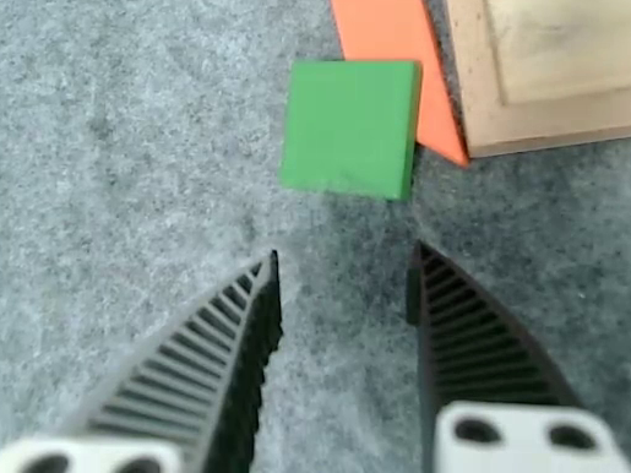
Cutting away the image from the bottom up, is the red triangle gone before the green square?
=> No
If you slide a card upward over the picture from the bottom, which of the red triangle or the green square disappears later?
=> The red triangle
